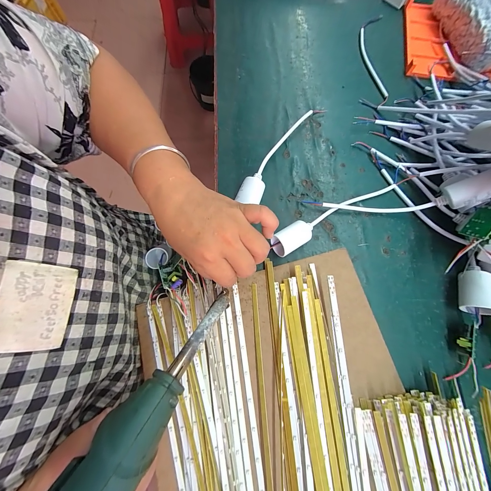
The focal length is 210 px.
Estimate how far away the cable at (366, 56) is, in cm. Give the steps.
Edges: (375, 17), (383, 103)
Physical size ≈ 14.2 cm
Size in pixels = √((383 - 375)² + (103 - 17)²) = 86 px
Depth = focal length · physical size / size in pixels = 210 · 14.2 / 86 = 34.7 cm
